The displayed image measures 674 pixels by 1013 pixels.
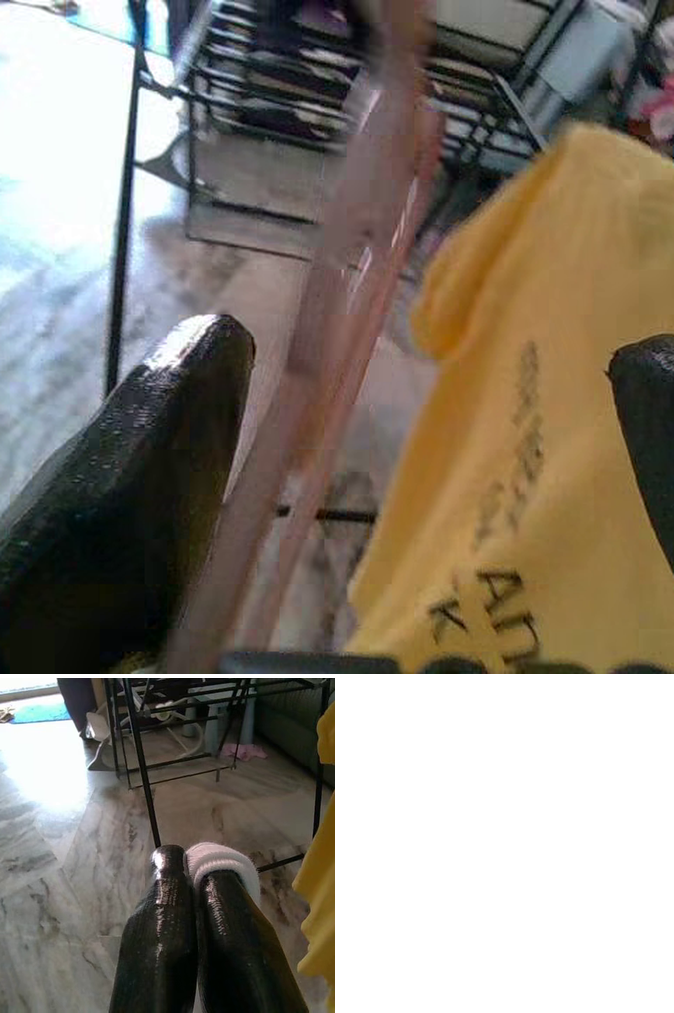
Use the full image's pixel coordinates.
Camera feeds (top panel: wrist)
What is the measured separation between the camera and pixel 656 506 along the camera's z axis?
8.6cm

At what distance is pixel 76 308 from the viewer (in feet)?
3.582

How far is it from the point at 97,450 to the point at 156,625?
0.022 metres

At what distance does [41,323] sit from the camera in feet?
3.432

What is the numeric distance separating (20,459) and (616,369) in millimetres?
938

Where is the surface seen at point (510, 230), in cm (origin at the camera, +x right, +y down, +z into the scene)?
(10.6, -6.4, 34.0)

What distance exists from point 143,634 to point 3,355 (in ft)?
3.470

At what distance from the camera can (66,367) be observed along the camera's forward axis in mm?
994

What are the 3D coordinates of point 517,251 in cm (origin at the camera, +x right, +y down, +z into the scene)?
(10.7, -5.0, 33.2)

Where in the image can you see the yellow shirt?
(580, 423)

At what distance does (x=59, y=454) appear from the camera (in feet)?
0.217

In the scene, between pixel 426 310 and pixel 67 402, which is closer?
pixel 426 310

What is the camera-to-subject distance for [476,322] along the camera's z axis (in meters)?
0.357

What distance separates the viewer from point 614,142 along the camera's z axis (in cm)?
27.1

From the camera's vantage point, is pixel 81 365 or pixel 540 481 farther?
pixel 81 365

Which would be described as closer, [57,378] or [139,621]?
[139,621]

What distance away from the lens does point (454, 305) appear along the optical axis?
1.242 feet

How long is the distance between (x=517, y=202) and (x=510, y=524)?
186mm
